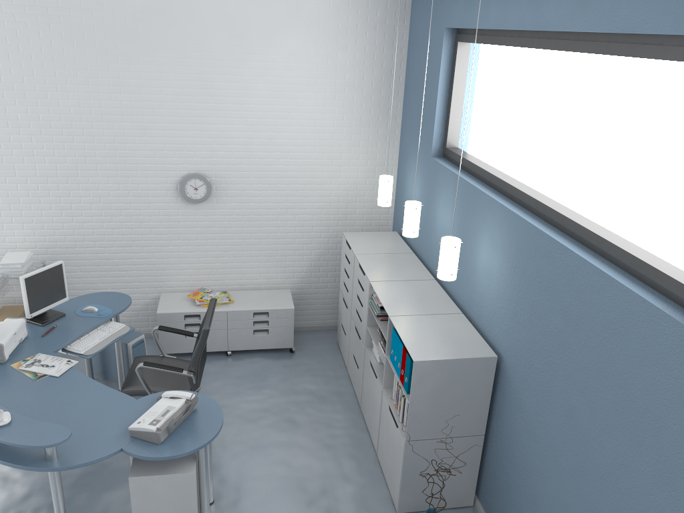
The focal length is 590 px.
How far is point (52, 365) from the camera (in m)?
3.89
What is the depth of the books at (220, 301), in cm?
555.3
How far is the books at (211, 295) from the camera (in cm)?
553.3
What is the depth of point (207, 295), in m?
5.52
